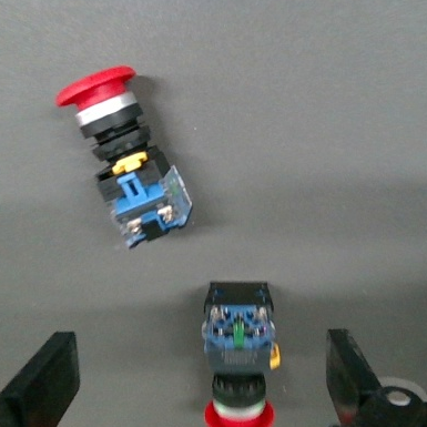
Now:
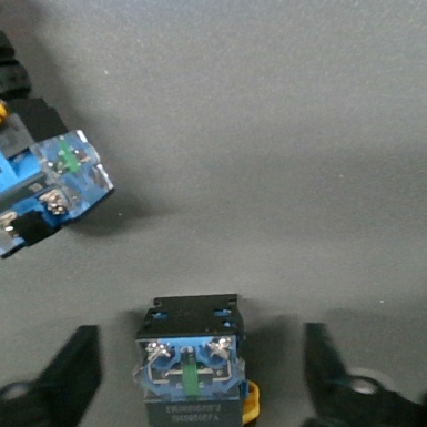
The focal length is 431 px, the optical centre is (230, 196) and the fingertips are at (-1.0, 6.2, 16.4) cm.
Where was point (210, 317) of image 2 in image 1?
[251, 295]
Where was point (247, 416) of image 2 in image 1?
[273, 363]
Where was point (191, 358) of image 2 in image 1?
[240, 320]
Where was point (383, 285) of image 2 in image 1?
[366, 280]
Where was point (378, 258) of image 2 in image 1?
[364, 262]
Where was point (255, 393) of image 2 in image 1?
[276, 350]
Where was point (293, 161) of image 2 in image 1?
[312, 194]
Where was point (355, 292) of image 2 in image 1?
[347, 283]
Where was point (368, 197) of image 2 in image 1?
[361, 222]
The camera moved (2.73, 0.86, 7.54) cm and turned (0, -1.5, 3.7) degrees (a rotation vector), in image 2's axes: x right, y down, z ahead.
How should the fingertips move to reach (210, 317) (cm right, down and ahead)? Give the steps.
In image 1: (251, 295)
Lens distortion: small
Without the rotation = (251, 295) rotated by (0, 1.5, -3.7) degrees = (269, 293)
Parallax in x = 269 - 210 = 59 px
Pixels from centre = 269 - 230 = 39 px
Depth = (focal length · move right - pixels from centre · move ahead) / parallax = (431 · 2.73 - 39 · 7.54) / 59 = (1176.63 - 294.06) / 59 = 882.57 / 59 = 15.0 cm
Right of the camera = (x - centre x) · depth / focal length = (210 - 230) · 15.0 / 431 = -0.7 cm
Down from the camera = (y - centre y) · depth / focal length = (317 - 196) · 15.0 / 431 = 4.2 cm
Offset = (right, down, depth) - fingertips = (-0.7, 4.2, 15.0) - (-1.0, 6.2, 16.4) = (0.3, -2.0, -1.4) cm
Would the fingertips close on that exact spot? no
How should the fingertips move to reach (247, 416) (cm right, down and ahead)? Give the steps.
In image 1: (273, 363)
Lens distortion: small
Without the rotation = (273, 363) rotated by (0, 1.5, -3.7) degrees = (295, 360)
Parallax in y = 360 - 416 = -56 px
Pixels from centre = 360 - 196 = 164 px
Depth = (focal length · move down - pixels from centre · move ahead) / parallax = (431 · 0.86 - 164 · 7.54) / (-56) = (370.66 - 1236.56) / (-56) = -865.9 / (-56) = 15.5 cm
Right of the camera = (x - centre x) · depth / focal length = (247 - 230) · 15.5 / 431 = 0.6 cm
Down from the camera = (y - centre y) · depth / focal length = (416 - 196) · 15.5 / 431 = 7.9 cm
Offset = (right, down, depth) - fingertips = (0.6, 7.9, 15.5) - (-1.0, 6.2, 16.4) = (1.6, 1.7, -0.9) cm
Would the fingertips close on that exact spot? maybe
